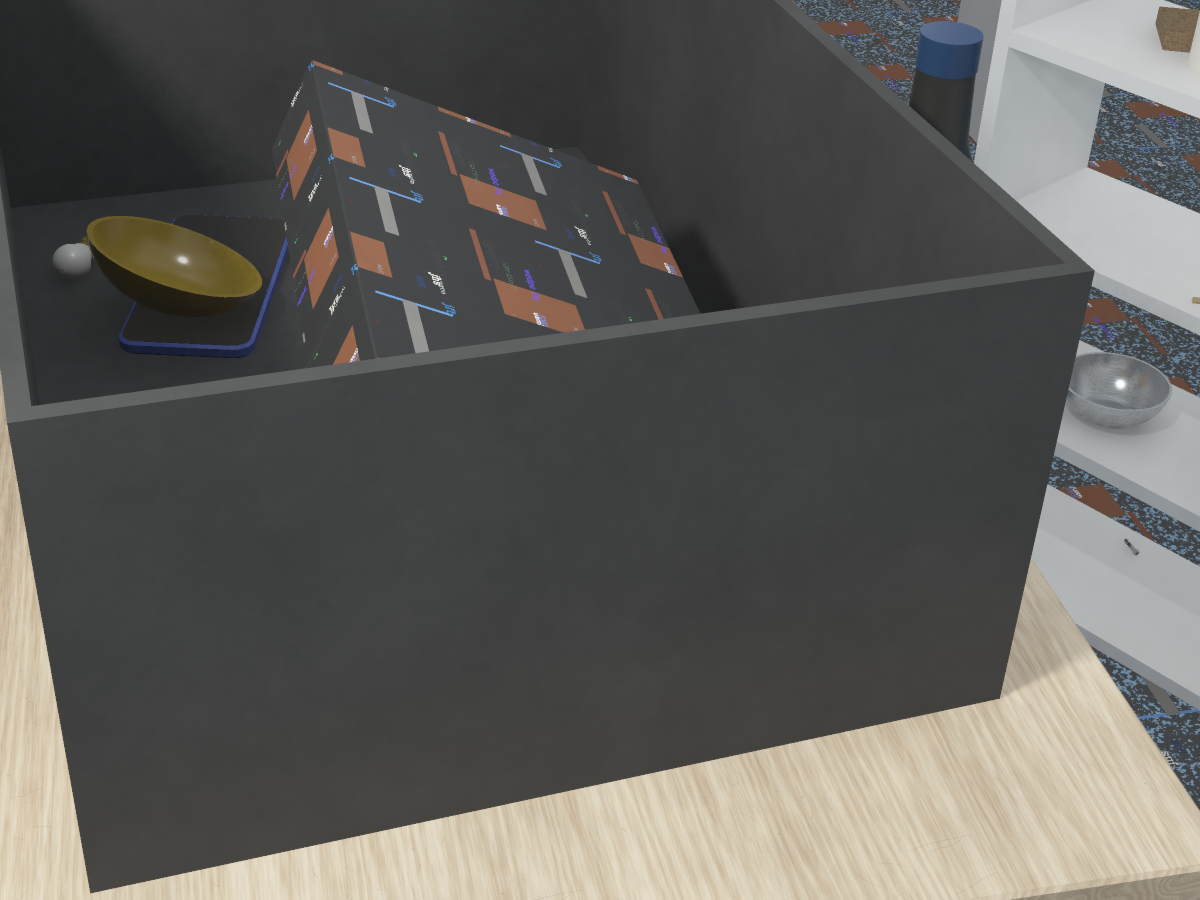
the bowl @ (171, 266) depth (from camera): 106.6 centimeters
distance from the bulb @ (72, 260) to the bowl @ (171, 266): 6.0 centimeters
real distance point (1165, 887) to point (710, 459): 26.5 centimeters
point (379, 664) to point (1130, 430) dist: 155.1 centimeters
